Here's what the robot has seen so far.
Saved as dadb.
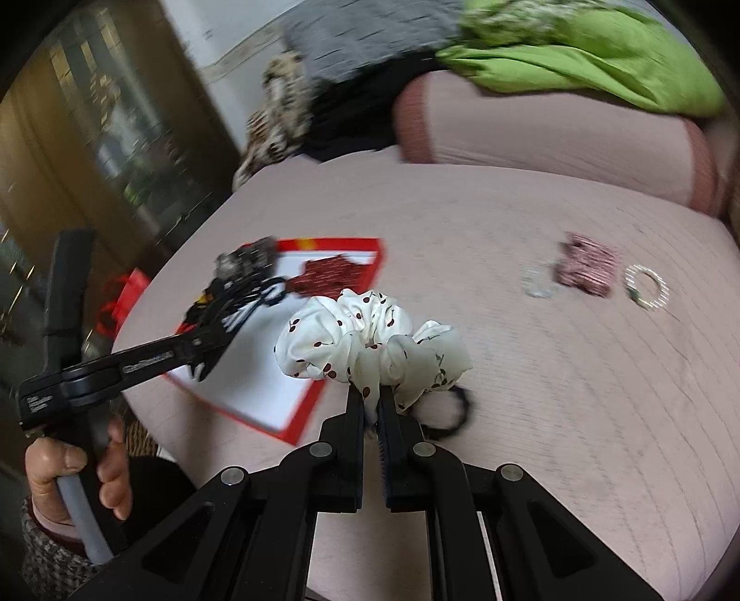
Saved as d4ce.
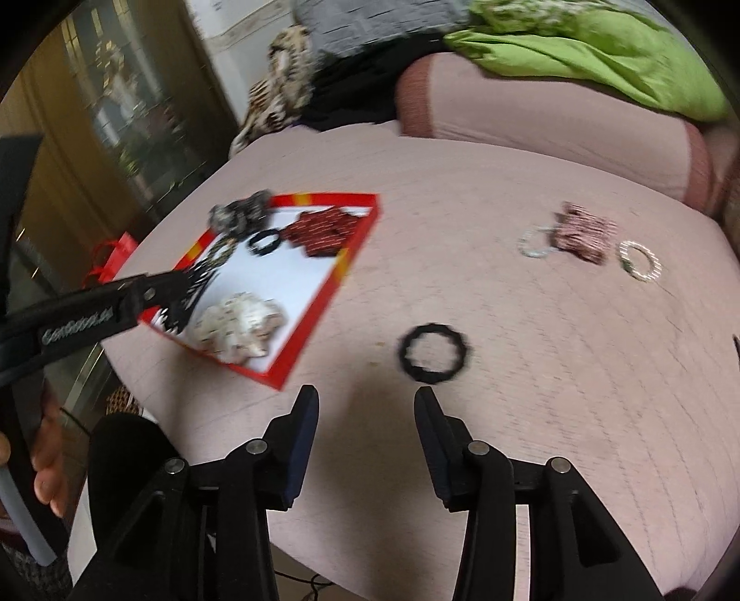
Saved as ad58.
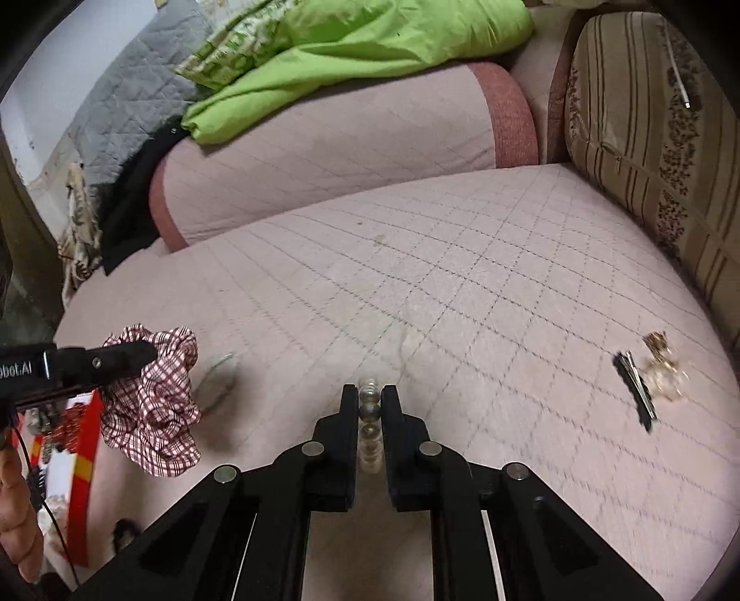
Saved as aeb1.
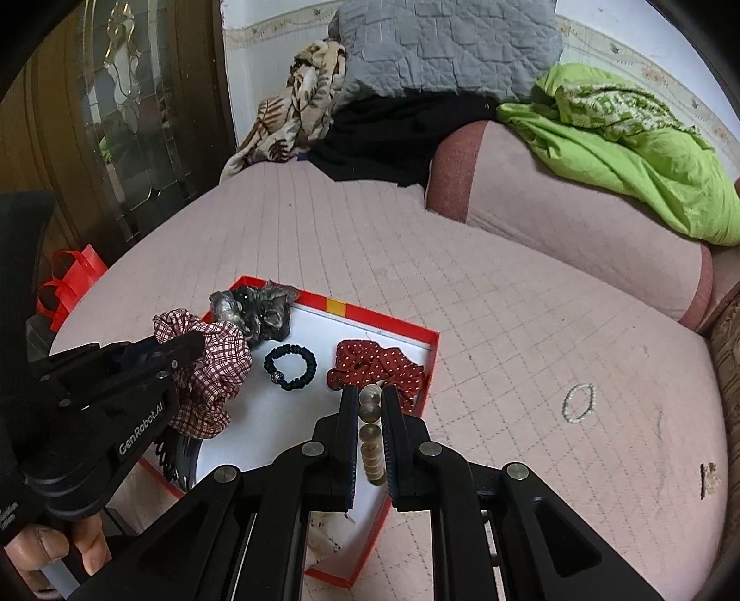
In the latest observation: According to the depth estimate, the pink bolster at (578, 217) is 41.7 cm from the camera.
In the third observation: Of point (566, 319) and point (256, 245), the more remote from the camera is point (256, 245).
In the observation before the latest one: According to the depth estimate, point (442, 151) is 38.9 cm from the camera.
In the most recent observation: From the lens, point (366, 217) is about 50.8 cm away.
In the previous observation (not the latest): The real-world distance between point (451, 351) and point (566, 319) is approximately 10.3 cm.
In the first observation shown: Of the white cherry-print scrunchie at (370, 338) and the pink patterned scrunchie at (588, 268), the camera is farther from the pink patterned scrunchie.
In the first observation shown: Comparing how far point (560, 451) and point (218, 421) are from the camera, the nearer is point (560, 451).
